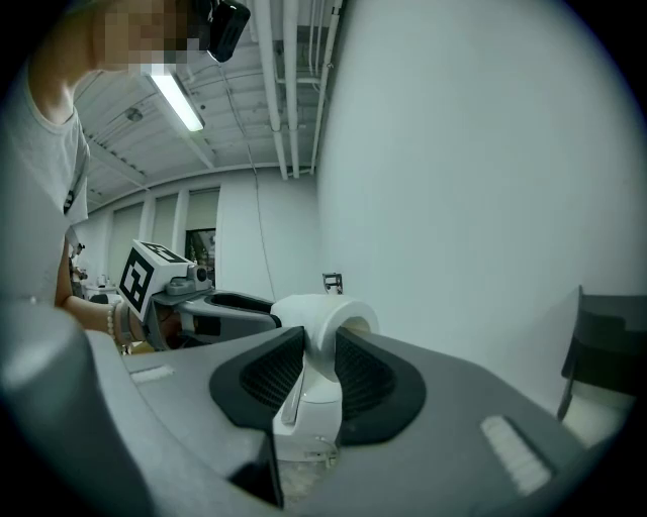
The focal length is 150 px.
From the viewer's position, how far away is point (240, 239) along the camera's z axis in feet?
6.793

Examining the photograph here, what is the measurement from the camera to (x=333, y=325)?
0.099 m

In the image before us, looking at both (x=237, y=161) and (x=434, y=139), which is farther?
(x=237, y=161)

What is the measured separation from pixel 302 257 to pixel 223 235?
1263 millimetres

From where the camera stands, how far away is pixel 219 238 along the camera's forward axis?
205.8 cm

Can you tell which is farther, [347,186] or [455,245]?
[347,186]

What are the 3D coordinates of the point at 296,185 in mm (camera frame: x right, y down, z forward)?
(-406, -1065, 2271)

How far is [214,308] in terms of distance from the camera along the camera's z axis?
11.2 cm

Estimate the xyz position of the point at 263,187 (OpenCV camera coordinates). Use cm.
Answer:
(-93.8, -104.0, 222.5)

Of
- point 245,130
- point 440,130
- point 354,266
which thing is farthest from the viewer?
point 245,130

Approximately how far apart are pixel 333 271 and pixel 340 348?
1172mm

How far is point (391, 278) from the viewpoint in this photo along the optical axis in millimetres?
358

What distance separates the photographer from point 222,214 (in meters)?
2.120

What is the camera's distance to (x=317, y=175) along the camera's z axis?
2.032 metres

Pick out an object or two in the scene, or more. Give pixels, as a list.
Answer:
- holder (606, 333)

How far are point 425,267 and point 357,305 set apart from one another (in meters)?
0.211

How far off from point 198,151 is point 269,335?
2.611 meters

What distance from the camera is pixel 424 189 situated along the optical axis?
0.234 m
